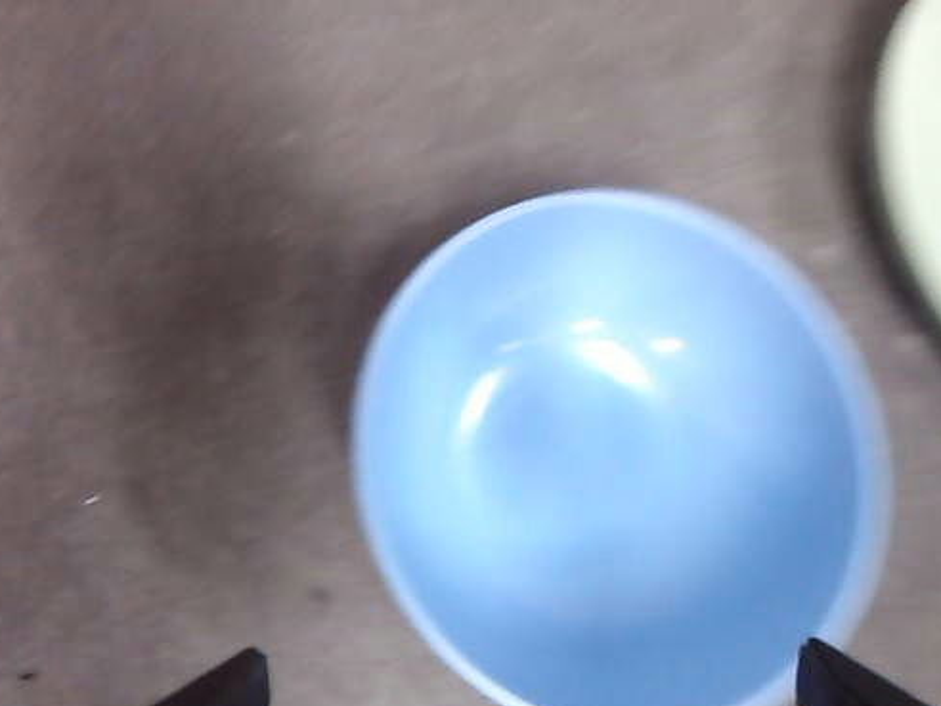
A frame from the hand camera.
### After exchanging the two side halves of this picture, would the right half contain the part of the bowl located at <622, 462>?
No.

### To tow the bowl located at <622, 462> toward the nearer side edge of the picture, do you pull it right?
Yes.

